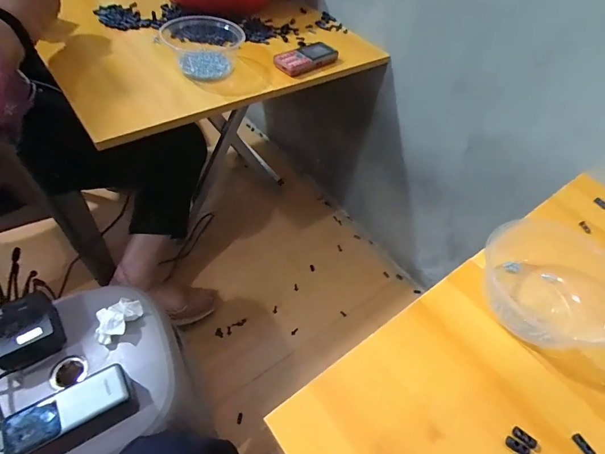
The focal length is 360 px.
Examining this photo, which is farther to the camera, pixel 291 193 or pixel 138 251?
pixel 291 193

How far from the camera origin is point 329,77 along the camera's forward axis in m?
0.707

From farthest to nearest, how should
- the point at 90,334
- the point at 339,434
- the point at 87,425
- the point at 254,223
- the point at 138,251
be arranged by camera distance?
the point at 254,223
the point at 138,251
the point at 90,334
the point at 87,425
the point at 339,434

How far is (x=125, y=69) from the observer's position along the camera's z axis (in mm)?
664

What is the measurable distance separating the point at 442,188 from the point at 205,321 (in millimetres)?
608

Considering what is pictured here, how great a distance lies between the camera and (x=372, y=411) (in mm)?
306

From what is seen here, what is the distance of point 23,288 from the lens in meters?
0.591

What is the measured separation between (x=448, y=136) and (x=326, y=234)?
1.457 feet

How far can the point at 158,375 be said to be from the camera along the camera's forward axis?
1.582ft

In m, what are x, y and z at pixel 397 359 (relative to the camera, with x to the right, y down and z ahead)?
(0.087, 0.122, 0.333)

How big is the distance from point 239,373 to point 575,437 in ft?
1.992

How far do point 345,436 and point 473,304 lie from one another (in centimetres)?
19.2

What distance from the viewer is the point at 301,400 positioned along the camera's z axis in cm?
30.4

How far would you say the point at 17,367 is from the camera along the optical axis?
0.447m

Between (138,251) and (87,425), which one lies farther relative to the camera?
(138,251)

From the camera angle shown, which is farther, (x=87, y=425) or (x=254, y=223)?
(x=254, y=223)

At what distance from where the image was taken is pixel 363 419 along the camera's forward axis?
302 millimetres

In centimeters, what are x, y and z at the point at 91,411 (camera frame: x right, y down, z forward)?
(-23.6, 20.5, 40.4)

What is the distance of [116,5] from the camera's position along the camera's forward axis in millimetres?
756

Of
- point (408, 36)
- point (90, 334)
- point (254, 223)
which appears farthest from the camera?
point (254, 223)

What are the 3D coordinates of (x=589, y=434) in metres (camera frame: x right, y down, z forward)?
(0.248, 0.180, 0.313)

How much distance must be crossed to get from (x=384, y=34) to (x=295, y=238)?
0.554 meters

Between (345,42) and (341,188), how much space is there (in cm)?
45.9
